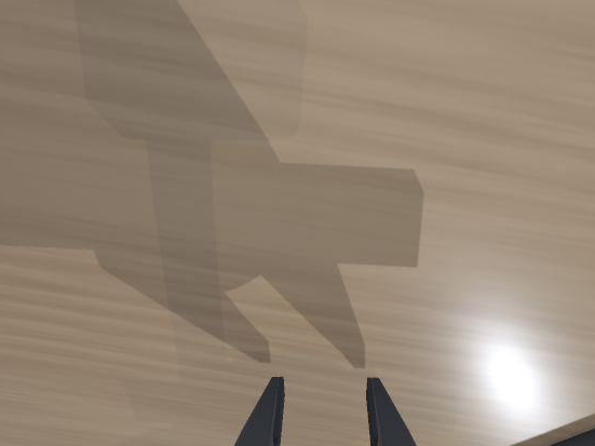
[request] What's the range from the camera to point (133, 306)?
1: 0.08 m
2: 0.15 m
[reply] 2
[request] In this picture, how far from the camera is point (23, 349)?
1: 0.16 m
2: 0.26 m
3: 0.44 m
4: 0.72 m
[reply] 1
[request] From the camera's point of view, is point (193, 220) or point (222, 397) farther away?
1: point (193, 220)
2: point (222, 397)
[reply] 2
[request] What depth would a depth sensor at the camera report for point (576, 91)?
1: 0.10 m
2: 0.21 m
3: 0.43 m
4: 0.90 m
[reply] 1
